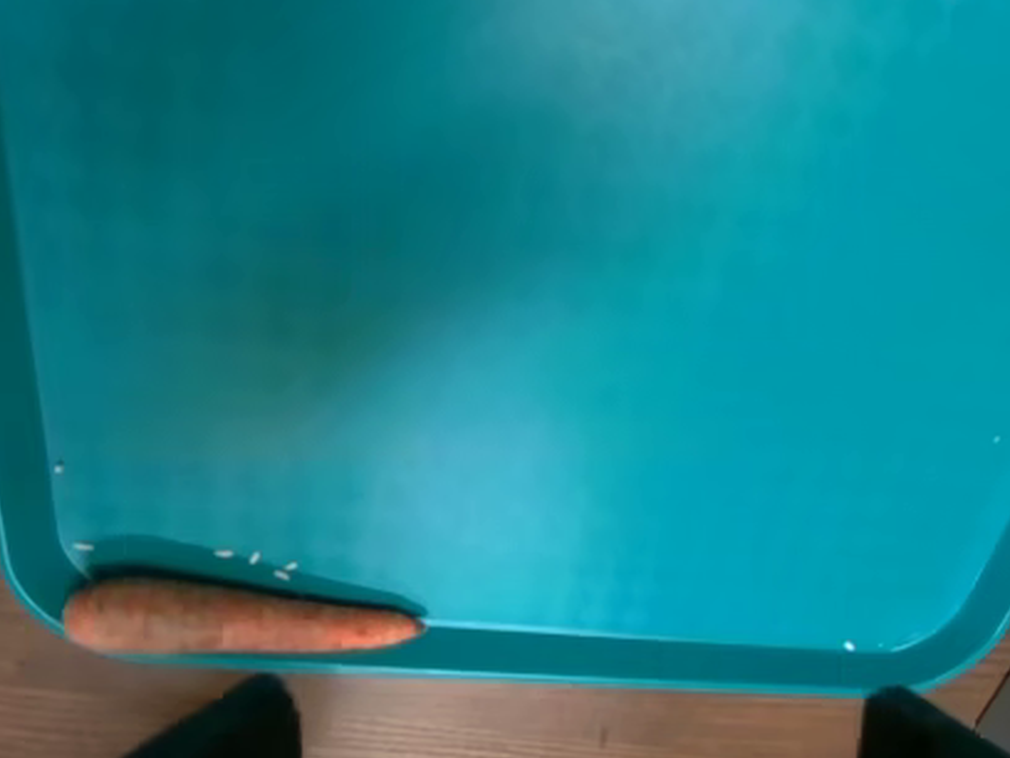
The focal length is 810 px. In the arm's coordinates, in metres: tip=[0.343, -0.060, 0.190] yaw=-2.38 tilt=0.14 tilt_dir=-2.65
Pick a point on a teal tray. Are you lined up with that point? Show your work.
Teal tray: pixel (605, 281)
Spot straight below the gripper: (498, 257)
Gap right in the picture ≈ 0.036 m
Gap up in the picture ≈ -0.009 m
Picture right, in the arm's axes = (cos(yaw), sin(yaw)) = (cos(-2.38), sin(-2.38)) = (-0.724, -0.690)
Picture up, in the arm's axes = (-sin(yaw), cos(yaw)) = (0.690, -0.724)
Move = gap right * picture right + gap up * picture up = 0.036 * (-0.724, -0.690) + (-0.009) * (0.690, -0.724) = (-0.032, -0.018) m
Goal = tip + move = (0.343, -0.060) + (-0.032, -0.018) = (0.311, -0.078) m
Distance to move = sqrt((-0.032)^2 + (-0.018)^2) = 0.037 m
Lined up (within 0.02 m)? 0.037 >= 0.02, so no
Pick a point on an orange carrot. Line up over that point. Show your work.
Orange carrot: pixel (233, 622)
Spot straight below the gripper: (498, 257)
Gap right in the picture ≈ -0.104 m
Gap up in the picture ≈ -0.133 m
Picture right, in the arm's axes = (cos(yaw), sin(yaw)) = (cos(-2.38), sin(-2.38)) = (-0.724, -0.690)
Picture up, in the arm's axes = (-sin(yaw), cos(yaw)) = (0.690, -0.724)
Move = gap right * picture right + gap up * picture up = -0.104 * (-0.724, -0.690) + (-0.133) * (0.690, -0.724) = (-0.016, 0.168) m
Goal = tip + move = (0.343, -0.060) + (-0.016, 0.168) = (0.327, 0.108) m
Distance to move = sqrt((-0.016)^2 + 0.168^2) = 0.169 m
Lined up already (within 0.02 m)? 0.169 >= 0.02, so no
